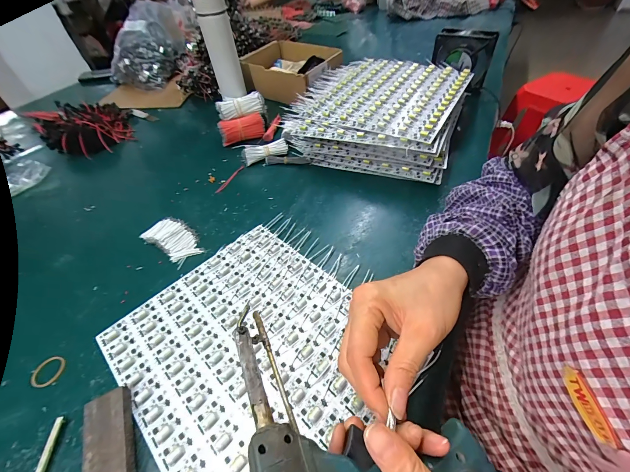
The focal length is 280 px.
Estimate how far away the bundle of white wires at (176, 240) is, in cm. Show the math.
Opposite edges: (139, 236), (204, 251)
Real size ≈ 10.0 cm
Size in pixels = √((204 − 139)² + (251 − 236)²) = 67 px
Depth = focal length × real size ÷ size in pixels = 280 × 10.0 ÷ 67 = 41.8 cm
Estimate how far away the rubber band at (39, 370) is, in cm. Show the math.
Opposite edges: (62, 357), (33, 387)
Real size ≈ 4.5 cm
Size in pixels = √((62 − 33)² + (387 − 357)²) = 42 px
Depth = focal length × real size ÷ size in pixels = 280 × 4.5 ÷ 42 = 30.0 cm
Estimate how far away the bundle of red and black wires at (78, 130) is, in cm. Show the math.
Opposite edges: (21, 115), (132, 116)
Real size ≈ 27.1 cm
Size in pixels = √((132 − 21)² + (116 − 115)²) = 111 px
Depth = focal length × real size ÷ size in pixels = 280 × 27.1 ÷ 111 = 68.4 cm
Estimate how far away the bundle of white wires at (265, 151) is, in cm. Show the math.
Opposite edges: (243, 158), (287, 144)
Real size ≈ 9.2 cm
Size in pixels = √((287 − 243)² + (158 − 144)²) = 46 px
Depth = focal length × real size ÷ size in pixels = 280 × 9.2 ÷ 46 = 56.0 cm
